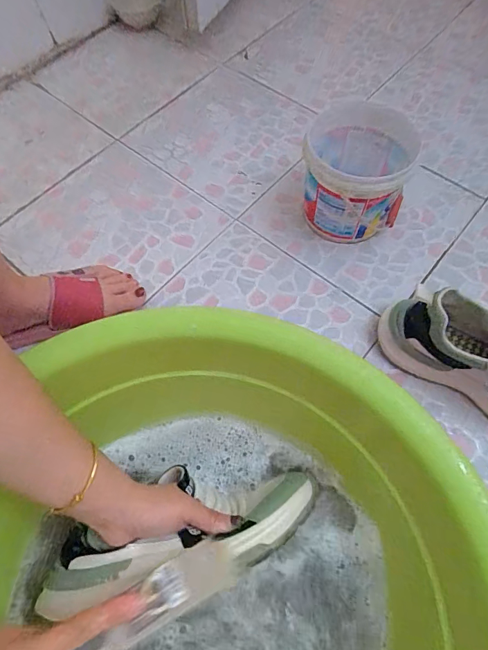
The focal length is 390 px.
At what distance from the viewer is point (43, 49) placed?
0.793 metres

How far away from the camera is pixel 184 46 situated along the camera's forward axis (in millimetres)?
841

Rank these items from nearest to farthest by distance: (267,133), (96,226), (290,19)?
(96,226), (267,133), (290,19)

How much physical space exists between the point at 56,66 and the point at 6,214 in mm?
382

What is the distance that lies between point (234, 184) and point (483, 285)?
41.8cm

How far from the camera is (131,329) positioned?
1.170ft

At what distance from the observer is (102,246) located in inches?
24.53

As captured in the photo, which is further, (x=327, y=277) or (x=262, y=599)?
(x=327, y=277)

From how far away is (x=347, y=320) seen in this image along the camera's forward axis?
1.847 feet

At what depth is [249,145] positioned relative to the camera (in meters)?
0.700

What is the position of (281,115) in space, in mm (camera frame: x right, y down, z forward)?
(68, -383, 718)

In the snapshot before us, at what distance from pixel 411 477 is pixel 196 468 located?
231 mm

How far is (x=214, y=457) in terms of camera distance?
17.85 inches

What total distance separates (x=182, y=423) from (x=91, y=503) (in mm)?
150

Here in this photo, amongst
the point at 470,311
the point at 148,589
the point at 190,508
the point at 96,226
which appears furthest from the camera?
the point at 96,226

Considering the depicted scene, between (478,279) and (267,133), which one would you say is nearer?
(478,279)

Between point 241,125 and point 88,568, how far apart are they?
71.2 centimetres

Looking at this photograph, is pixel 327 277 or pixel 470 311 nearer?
pixel 470 311

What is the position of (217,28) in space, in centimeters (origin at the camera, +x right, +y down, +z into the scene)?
(-5.8, -64.8, 86.0)

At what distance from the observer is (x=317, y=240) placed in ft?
2.023

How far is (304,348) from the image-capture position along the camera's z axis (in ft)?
1.116

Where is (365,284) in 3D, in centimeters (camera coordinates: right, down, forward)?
(17.9, -6.0, 57.9)

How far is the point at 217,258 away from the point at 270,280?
0.295 ft
